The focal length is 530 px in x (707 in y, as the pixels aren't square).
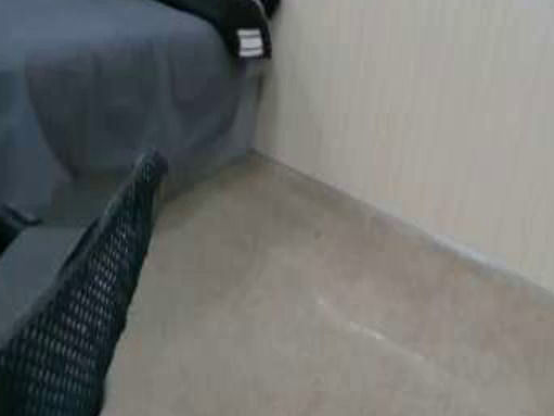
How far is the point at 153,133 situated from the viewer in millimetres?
983

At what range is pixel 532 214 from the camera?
1.118 m

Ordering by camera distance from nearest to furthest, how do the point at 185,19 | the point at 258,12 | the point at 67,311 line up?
the point at 67,311 < the point at 185,19 < the point at 258,12

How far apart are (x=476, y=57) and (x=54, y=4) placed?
82.3 centimetres

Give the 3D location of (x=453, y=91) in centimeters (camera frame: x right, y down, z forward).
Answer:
(40.0, -19.5, 115.4)

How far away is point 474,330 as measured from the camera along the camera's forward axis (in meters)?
0.969

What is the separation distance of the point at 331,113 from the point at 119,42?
573mm

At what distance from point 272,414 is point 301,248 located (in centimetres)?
40.5

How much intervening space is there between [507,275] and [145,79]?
83.1cm

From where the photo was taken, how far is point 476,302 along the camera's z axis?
41.57 inches

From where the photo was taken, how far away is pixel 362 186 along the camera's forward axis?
1.310 metres

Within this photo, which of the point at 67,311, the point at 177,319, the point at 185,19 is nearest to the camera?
the point at 67,311

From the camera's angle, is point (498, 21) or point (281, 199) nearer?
point (498, 21)

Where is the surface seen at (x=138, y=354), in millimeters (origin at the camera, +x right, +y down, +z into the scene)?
(-194, 158, 798)

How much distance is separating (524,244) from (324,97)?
542mm

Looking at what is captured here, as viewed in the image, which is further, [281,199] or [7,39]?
[281,199]

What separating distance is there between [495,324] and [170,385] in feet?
2.045

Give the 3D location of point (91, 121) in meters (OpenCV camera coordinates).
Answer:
(-0.278, -0.099, 0.854)

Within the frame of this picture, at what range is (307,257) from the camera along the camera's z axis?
1.080 metres

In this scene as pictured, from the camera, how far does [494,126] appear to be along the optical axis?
1.124 m

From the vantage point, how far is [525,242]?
113.8 centimetres

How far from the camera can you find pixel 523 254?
1145 mm
